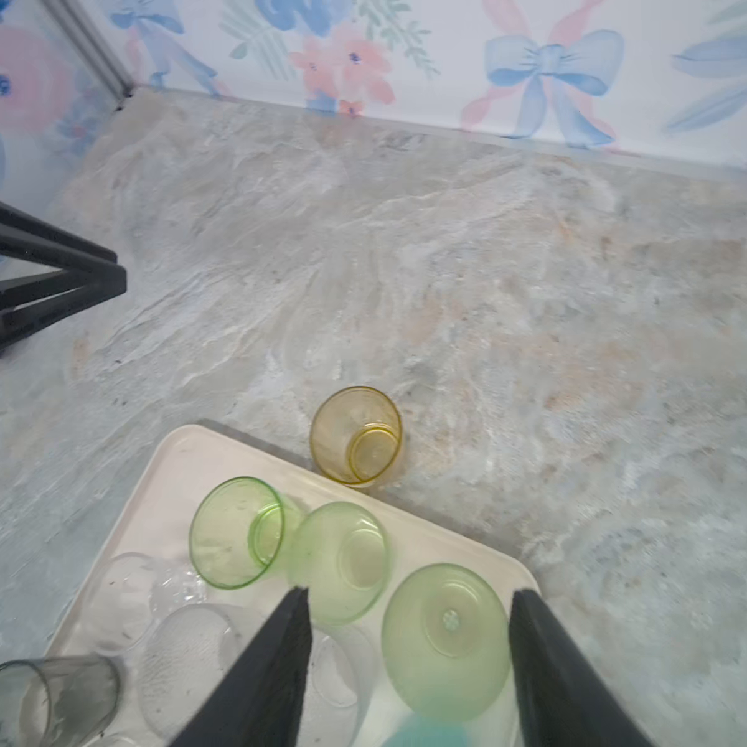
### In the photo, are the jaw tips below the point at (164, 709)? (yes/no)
No.

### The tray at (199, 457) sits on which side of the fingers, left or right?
Left.

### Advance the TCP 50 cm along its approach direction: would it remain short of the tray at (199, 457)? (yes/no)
No.

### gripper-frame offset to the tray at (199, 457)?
Left 20.6 cm; down 17.3 cm; forward 27.9 cm.

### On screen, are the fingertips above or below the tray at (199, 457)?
Below.

